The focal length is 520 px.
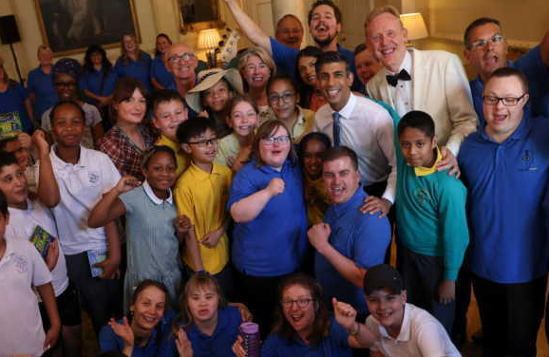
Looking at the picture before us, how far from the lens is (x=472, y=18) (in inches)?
291

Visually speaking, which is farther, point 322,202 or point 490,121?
point 322,202

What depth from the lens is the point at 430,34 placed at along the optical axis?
8590mm

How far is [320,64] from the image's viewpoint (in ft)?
10.0

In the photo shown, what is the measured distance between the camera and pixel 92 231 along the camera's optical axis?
3144mm

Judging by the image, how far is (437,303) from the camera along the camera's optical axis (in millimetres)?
2917

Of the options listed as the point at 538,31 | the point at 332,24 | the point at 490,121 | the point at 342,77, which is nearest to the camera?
the point at 490,121

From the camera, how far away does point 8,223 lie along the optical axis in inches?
108

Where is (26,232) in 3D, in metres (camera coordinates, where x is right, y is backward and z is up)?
(-1.40, -2.85, -0.30)

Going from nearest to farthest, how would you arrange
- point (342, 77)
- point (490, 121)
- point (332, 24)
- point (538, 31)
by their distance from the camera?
point (490, 121) → point (342, 77) → point (332, 24) → point (538, 31)

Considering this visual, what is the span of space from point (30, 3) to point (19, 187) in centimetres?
788

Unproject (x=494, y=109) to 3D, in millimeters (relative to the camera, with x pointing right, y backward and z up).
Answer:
(1036, -2545, 322)

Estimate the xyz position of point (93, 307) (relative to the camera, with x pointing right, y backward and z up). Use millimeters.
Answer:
(-1153, -3223, -820)

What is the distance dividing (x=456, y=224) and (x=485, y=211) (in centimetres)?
16

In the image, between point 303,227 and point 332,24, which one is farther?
point 332,24

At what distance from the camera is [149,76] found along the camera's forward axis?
752cm

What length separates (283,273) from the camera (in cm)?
303

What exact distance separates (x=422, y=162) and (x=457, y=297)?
109 cm

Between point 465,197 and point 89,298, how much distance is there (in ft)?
7.55

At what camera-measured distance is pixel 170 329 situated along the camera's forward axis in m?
2.87

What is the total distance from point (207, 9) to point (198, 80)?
6.96m

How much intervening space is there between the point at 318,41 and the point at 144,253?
2233 mm
